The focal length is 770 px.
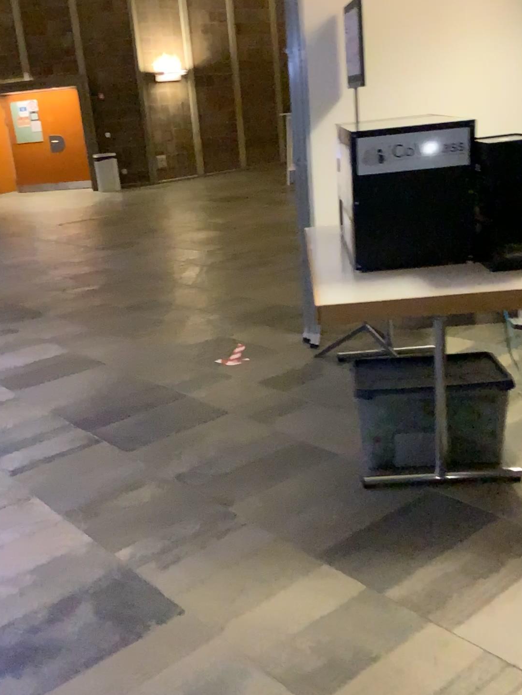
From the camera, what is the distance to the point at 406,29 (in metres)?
4.17

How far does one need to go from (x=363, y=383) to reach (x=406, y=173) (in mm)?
815

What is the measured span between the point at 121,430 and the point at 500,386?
169 centimetres

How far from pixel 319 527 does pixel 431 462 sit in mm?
547

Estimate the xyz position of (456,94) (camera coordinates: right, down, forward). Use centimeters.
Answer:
(107, -138, 425)

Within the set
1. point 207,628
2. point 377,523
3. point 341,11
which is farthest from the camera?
point 341,11

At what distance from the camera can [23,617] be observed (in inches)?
88.1

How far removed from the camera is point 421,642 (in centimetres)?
202

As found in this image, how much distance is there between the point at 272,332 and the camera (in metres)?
4.84

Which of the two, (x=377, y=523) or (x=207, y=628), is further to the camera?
(x=377, y=523)

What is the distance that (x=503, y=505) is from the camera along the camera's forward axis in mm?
2671

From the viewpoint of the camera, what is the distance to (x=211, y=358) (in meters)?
4.46

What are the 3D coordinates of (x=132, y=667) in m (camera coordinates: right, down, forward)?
(-0.34, 0.85, 2.00)

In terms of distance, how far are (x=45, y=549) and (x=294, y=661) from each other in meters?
1.04

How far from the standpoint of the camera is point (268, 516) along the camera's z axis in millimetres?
2719

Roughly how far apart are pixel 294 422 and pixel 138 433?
714 mm

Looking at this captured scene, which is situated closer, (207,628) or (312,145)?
(207,628)

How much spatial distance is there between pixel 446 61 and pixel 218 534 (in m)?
2.92

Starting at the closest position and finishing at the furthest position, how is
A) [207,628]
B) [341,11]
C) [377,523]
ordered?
[207,628] < [377,523] < [341,11]

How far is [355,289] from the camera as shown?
275 centimetres

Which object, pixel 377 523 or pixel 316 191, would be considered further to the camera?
pixel 316 191

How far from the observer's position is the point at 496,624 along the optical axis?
2066 millimetres

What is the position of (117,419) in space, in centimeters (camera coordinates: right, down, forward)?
(-69, 35, 368)
